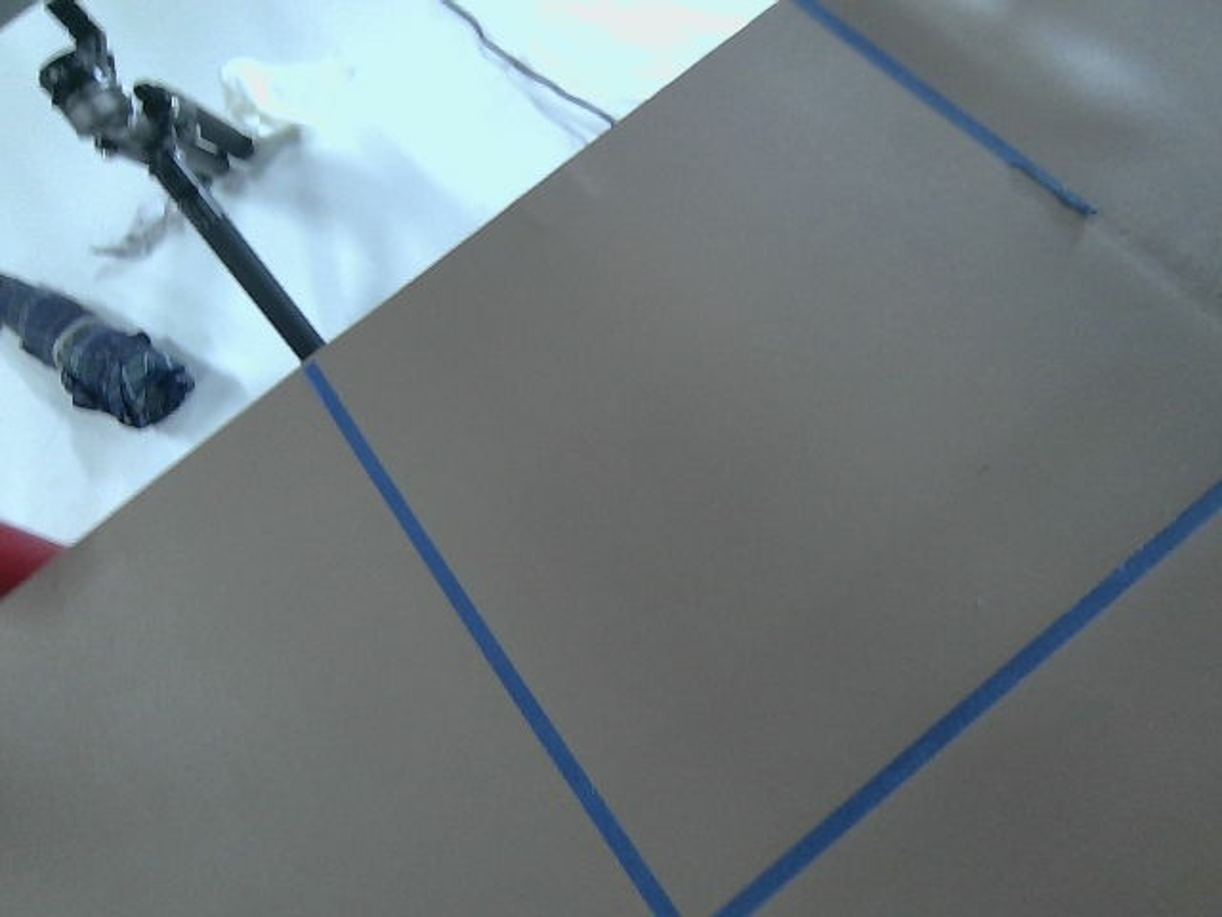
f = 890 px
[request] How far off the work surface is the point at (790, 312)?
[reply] It's 0.0 cm up.
